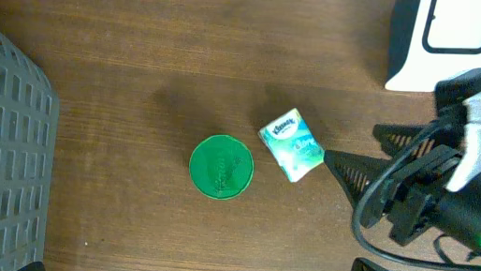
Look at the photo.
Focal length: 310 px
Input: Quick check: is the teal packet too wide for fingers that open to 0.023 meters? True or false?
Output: true
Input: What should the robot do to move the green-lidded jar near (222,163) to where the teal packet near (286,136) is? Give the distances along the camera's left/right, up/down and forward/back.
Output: 0.080 meters right; 0.033 meters up; 0.050 meters forward
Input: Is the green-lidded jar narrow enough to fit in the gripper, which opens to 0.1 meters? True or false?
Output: true
